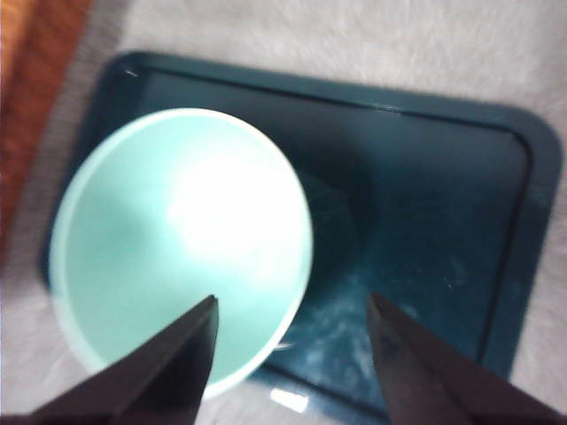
**Question:** how far ahead of the gripper tips is the black tray located at x=430, y=189 along its axis
Roughly is fine. Say it as you would aloud.
**Answer:** Three inches

**Question:** Guess how far the teal bowl located at x=183, y=210 is from the lens. Roughly is fine. Say it as you would aloud.
**Answer:** Nine inches

**Question:** Left or right: which way must the jaws travel to line up with the black tray located at x=430, y=189?
**Answer:** Right

